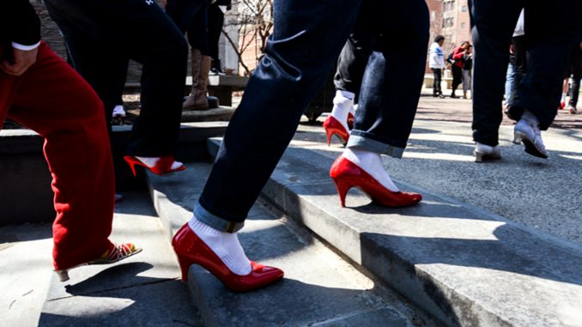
### What is the depth value of the white ankle sock near 223,246?
1.46 meters.

### Between the spot at pixel 263,160 and the spot at pixel 342,174, which is at greater depth?
The spot at pixel 342,174.

### Measure the red high heel shoe near 216,266 to the white ankle sock near 223,246, straight line.
0.05 meters.

### depth from camera for the red high heel shoe near 216,266
1.46 meters.

### closer one? the spot at pixel 70,202 / the spot at pixel 142,144
The spot at pixel 70,202.

